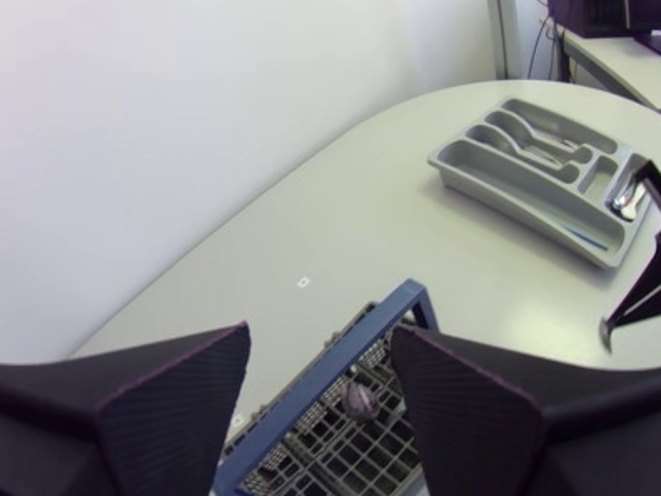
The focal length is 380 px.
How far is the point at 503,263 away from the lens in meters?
0.499

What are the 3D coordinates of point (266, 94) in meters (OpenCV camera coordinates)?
(-0.129, -0.310, 0.712)

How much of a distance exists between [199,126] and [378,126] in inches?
16.16

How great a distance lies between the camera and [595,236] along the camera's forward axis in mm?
471

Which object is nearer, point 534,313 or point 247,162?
point 534,313

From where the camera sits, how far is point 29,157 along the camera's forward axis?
1.509 feet

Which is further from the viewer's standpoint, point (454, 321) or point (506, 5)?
point (506, 5)

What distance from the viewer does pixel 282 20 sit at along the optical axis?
659 millimetres

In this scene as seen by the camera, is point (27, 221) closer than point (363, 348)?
No

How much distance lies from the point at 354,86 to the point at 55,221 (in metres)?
0.712

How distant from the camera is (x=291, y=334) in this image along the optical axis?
526 millimetres

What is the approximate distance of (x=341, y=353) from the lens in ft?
0.786

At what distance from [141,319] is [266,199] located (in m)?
0.348

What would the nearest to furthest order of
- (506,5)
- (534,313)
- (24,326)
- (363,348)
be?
(363,348) < (534,313) < (24,326) < (506,5)

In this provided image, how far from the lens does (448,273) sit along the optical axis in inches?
20.44

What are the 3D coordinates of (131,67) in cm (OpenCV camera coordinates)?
(-33.3, -30.1, 51.9)

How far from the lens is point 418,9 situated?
0.871 m

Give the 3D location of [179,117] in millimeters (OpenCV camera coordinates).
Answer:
(-273, -235, 618)

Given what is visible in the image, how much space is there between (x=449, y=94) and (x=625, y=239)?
594 mm

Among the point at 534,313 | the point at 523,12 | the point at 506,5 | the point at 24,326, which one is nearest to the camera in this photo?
the point at 534,313

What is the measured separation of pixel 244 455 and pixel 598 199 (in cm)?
59.9

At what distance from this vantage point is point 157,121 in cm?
59.3

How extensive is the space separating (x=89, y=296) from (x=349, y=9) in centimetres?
83.2
